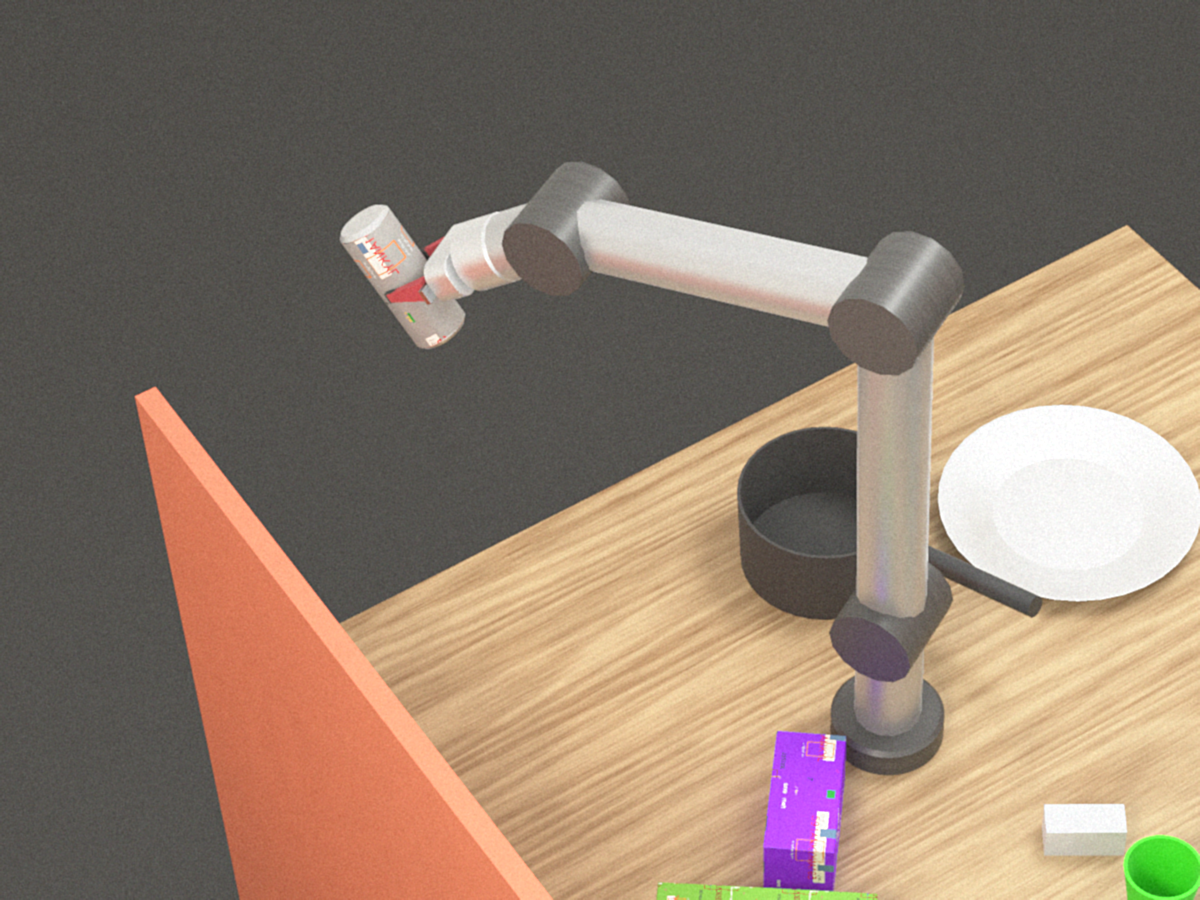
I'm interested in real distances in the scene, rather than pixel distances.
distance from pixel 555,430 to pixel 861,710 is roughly 126 centimeters
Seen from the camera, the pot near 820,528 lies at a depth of 328 centimeters.
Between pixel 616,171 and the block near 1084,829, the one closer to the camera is the block near 1084,829.
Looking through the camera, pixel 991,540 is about 325 centimeters away.
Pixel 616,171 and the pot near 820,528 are 139 centimeters apart.
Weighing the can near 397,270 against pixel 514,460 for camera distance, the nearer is the can near 397,270.
